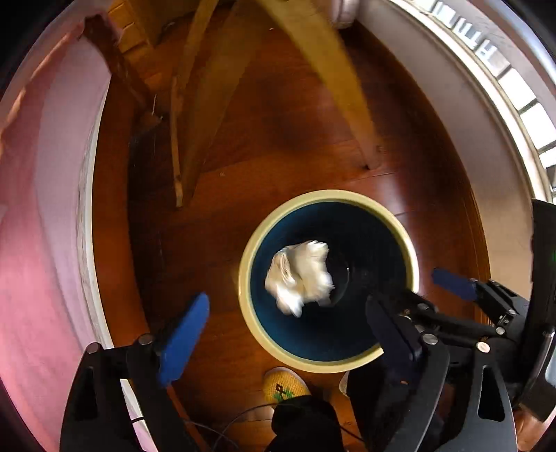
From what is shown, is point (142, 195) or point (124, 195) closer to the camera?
point (124, 195)

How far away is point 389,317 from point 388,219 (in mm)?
218

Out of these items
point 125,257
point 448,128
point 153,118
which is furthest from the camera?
point 153,118

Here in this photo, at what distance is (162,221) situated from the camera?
0.52m

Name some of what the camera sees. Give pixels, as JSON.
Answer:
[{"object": "pink cover", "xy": [41, 225]}, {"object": "white wall", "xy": [479, 132]}, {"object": "white crumpled paper", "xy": [301, 274]}]

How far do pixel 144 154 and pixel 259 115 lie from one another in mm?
385

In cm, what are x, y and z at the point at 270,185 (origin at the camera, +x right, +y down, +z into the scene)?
(-3.6, -13.3, 53.4)

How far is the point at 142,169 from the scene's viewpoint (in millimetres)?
536

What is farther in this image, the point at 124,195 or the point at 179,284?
the point at 179,284

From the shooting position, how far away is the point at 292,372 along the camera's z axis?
0.47 m

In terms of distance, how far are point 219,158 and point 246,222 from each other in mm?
200

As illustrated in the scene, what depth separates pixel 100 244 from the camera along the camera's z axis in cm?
26.1

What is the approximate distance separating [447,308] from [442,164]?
470 millimetres

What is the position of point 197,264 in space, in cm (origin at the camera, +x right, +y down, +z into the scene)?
(-22.2, 6.8, 51.4)

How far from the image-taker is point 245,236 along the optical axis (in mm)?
522

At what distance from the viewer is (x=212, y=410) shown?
1.538 feet

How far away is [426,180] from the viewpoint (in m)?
0.54

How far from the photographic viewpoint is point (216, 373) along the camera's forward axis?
48.5 centimetres
